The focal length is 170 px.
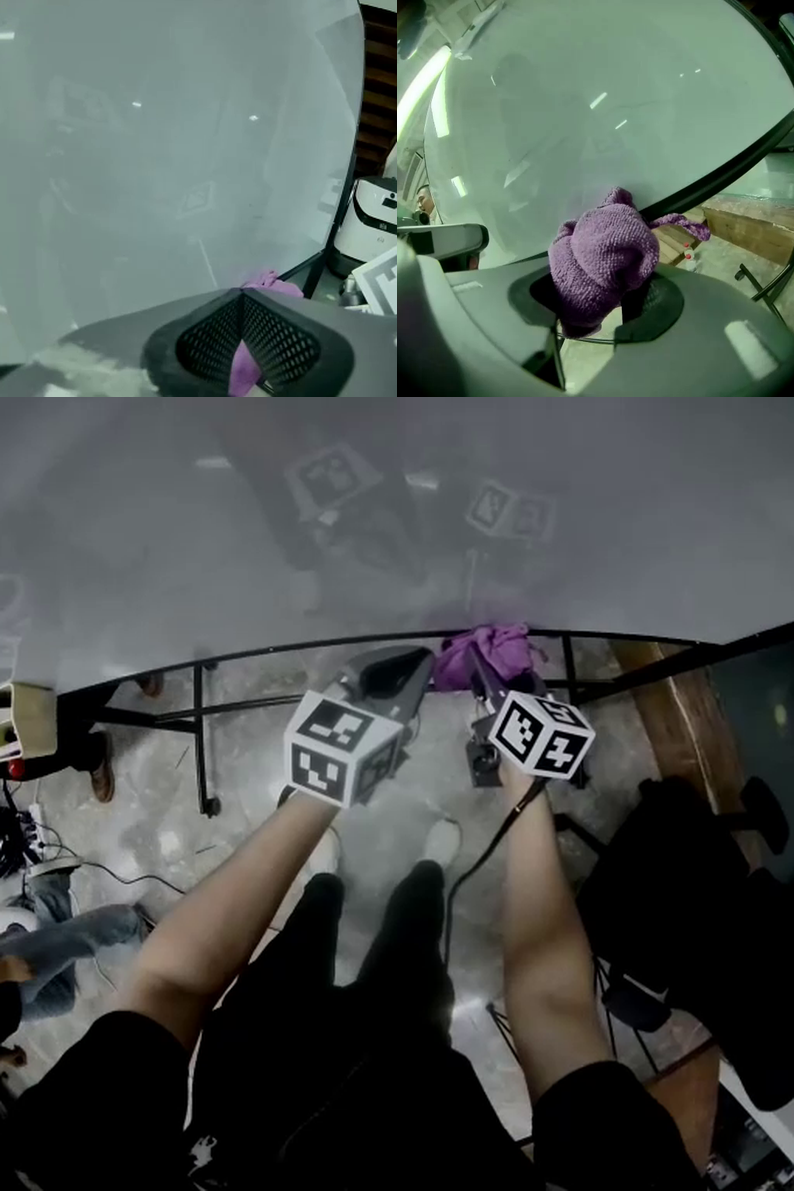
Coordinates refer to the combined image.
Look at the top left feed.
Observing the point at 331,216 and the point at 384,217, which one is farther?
the point at 384,217

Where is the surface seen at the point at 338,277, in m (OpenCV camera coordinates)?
(1.280, 0.767, 1.252)

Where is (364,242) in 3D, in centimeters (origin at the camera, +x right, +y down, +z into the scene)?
(146.4, 40.9, 112.5)

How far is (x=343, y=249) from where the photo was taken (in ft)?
4.21

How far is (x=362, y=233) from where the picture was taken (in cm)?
114.7

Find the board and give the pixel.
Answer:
(91,129)

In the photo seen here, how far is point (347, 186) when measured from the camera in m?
0.43

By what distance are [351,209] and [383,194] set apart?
1.125ft

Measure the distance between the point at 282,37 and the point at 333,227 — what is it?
0.53 meters

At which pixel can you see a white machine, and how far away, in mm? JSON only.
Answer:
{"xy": [377, 221], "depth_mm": 1068}

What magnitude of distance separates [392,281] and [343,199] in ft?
1.46

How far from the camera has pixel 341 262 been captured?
1.25 metres

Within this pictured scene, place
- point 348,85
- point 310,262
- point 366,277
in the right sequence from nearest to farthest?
point 366,277 → point 348,85 → point 310,262

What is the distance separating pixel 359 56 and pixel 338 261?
5.449 feet

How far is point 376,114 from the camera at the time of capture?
129.7 centimetres

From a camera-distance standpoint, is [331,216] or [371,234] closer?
[331,216]

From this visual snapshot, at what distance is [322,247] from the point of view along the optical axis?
0.43m

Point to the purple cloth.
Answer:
(242,368)

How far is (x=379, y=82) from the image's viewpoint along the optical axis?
982mm

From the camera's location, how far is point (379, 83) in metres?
0.99
